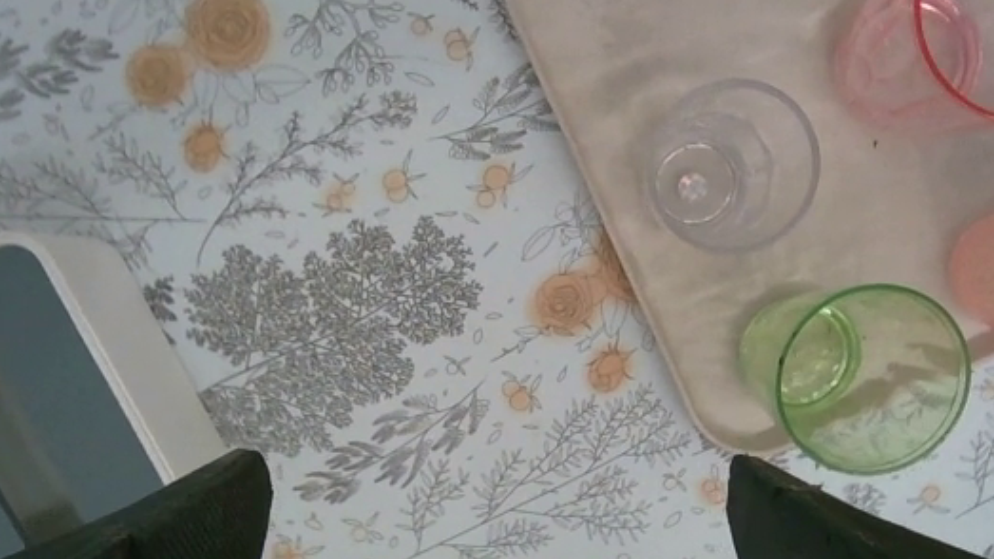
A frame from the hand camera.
Prompt: Q: how far are the fingertips from the tray at 620,31? (Unit: mm)
Response: 263

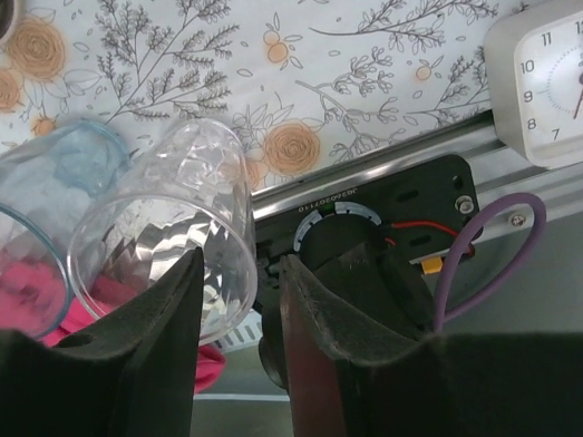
Prompt: Q: how far are the fingertips from the white clock? (Unit: mm)
Response: 223

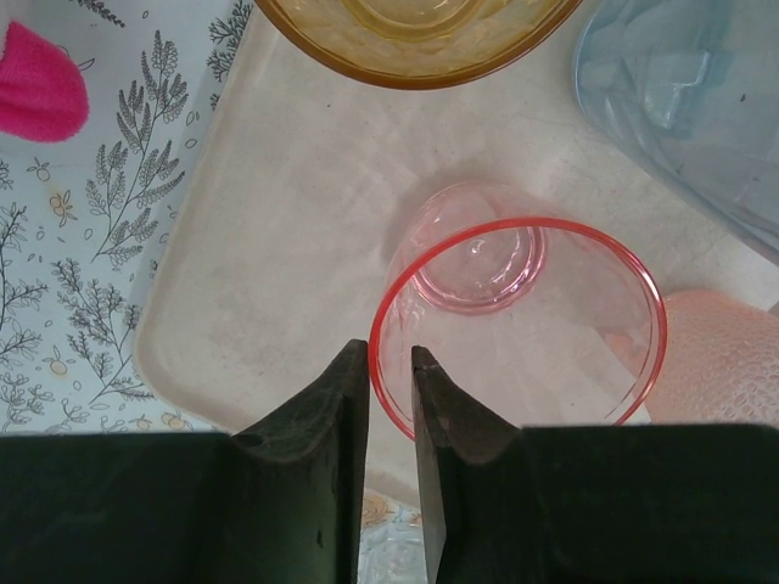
Prompt: Q: how far are the fingertips from the tray at 269,219? (Unit: mm)
Response: 99

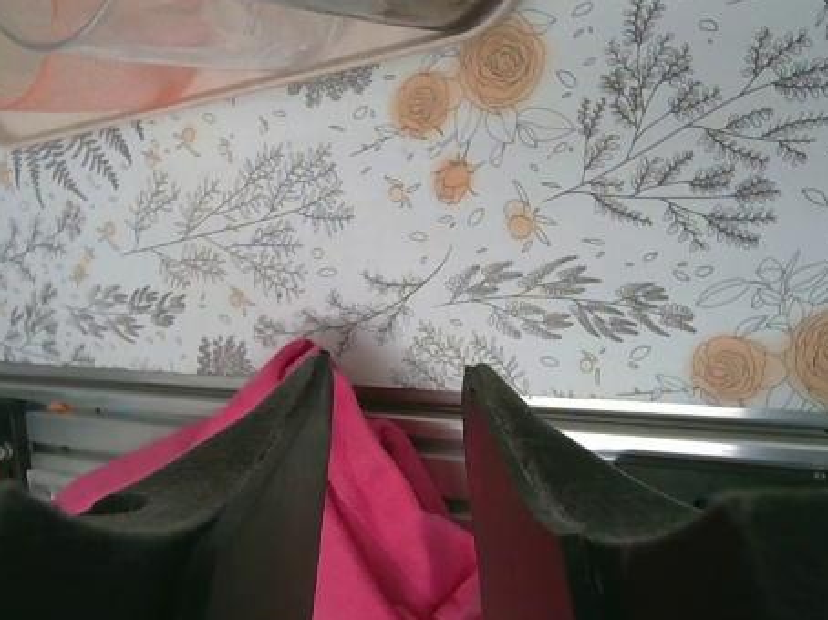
Prompt: Q: how far are the fingertips from the pink cloth at 383,580? (Unit: mm)
Response: 202

